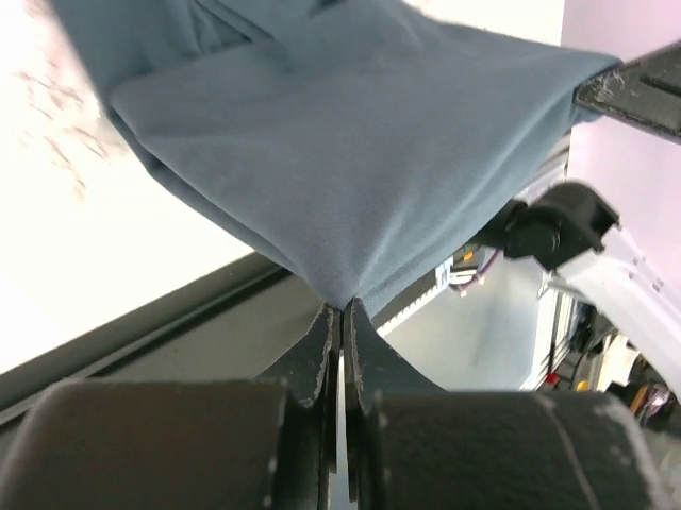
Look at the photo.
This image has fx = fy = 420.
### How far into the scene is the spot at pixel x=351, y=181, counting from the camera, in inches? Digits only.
6.8

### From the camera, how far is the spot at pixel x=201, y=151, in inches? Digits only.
7.9

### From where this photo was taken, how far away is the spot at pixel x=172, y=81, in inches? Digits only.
8.7

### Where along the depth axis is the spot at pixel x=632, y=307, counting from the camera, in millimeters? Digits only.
388

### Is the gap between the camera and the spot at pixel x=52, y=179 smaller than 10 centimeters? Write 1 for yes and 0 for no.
0

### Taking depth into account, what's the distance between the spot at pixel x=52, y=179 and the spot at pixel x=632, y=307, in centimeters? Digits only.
46.6

